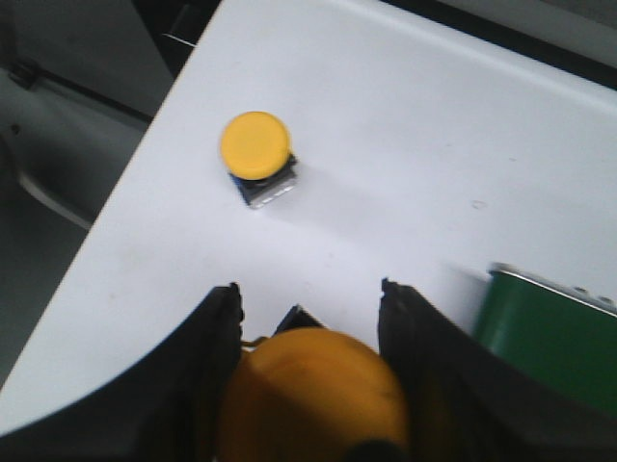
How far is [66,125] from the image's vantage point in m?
1.130

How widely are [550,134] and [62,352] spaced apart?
355 millimetres

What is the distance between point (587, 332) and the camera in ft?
0.773

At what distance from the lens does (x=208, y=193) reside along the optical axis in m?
0.322

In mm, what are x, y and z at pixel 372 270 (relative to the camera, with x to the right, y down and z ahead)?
(42, 40, 311)

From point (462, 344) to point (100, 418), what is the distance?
63 mm

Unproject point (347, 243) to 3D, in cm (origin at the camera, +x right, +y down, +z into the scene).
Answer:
(2.6, 2.2, 31.5)

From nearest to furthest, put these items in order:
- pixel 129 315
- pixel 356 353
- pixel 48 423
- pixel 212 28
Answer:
pixel 48 423, pixel 356 353, pixel 129 315, pixel 212 28

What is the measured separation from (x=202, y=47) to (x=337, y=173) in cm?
13.7

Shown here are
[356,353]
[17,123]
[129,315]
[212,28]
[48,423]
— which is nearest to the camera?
[48,423]

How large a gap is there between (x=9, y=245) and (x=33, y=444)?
3.904 feet

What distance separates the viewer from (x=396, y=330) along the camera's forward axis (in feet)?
0.373

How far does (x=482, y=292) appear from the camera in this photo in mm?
308

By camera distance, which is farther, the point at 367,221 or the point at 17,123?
the point at 17,123

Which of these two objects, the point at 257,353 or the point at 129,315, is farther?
the point at 129,315

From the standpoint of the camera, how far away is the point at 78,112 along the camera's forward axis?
1.138m

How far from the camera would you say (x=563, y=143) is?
0.330 meters

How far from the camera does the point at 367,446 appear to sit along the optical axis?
7.2 centimetres

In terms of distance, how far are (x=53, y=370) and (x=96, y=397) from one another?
0.269 meters

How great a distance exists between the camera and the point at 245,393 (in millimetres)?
100

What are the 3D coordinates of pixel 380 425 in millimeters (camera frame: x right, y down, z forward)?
(14, 42, 93)

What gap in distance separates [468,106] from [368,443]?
303mm

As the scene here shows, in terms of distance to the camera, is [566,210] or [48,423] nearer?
[48,423]
